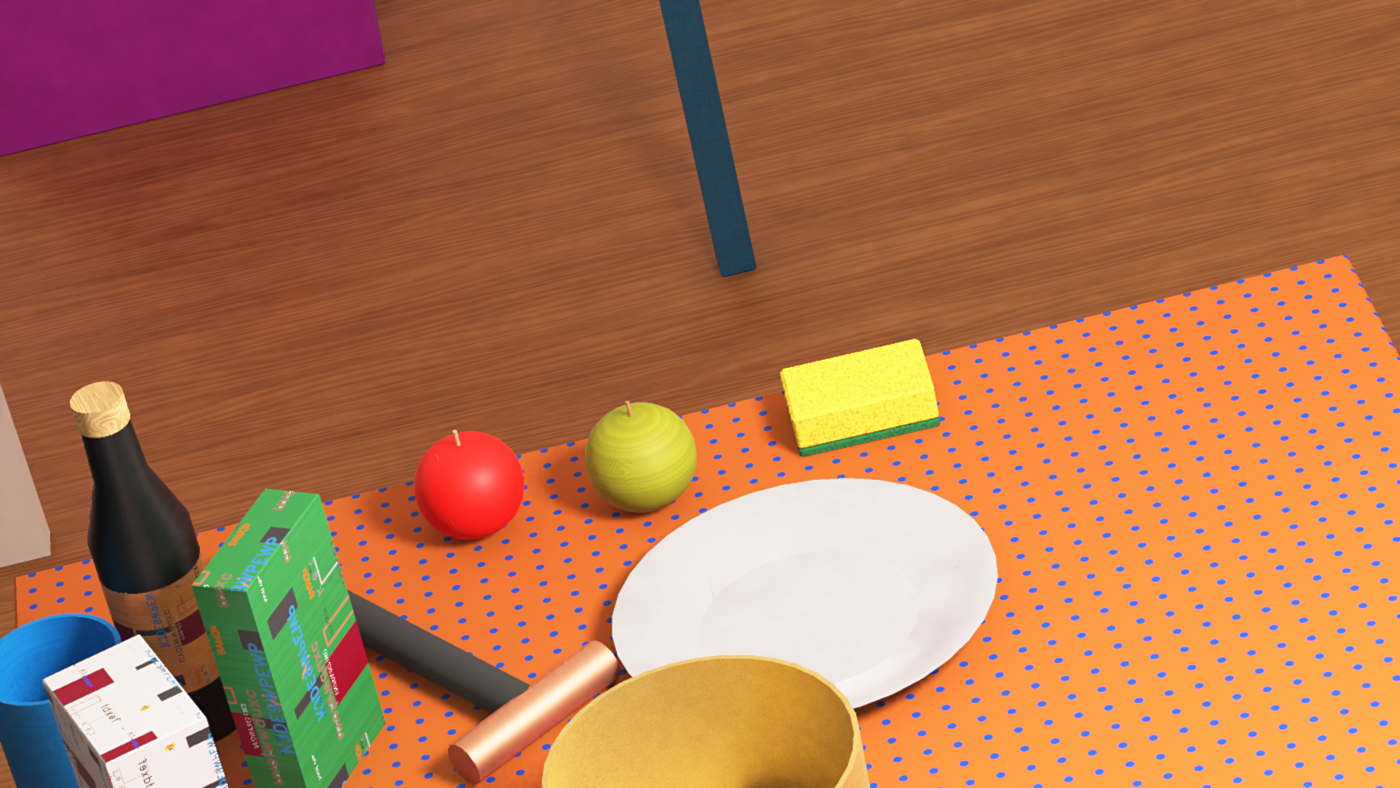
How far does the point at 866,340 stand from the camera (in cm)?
437.8

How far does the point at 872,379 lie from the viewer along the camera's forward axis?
273.2cm

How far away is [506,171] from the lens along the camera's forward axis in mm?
4767

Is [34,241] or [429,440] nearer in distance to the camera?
[429,440]

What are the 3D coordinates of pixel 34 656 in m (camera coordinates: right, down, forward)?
(-0.379, 0.150, 2.560)

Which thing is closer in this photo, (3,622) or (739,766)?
(739,766)

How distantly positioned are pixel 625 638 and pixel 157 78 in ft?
8.198

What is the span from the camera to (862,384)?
272.9 centimetres

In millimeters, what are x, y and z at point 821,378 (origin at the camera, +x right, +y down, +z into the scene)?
(74, -9, 2743)

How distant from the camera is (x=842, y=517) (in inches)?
104.43

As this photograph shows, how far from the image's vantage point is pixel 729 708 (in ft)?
8.020

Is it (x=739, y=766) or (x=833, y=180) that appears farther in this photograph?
(x=833, y=180)

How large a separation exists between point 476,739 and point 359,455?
187.4 cm

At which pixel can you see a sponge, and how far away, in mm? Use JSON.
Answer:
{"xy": [860, 398], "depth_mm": 2718}

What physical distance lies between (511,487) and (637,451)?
8.3 cm

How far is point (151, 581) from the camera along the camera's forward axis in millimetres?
2538

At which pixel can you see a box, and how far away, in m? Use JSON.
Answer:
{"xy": [289, 646], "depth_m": 2.482}

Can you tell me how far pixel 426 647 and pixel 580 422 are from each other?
175.6 centimetres

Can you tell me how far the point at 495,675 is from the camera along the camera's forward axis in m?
2.567
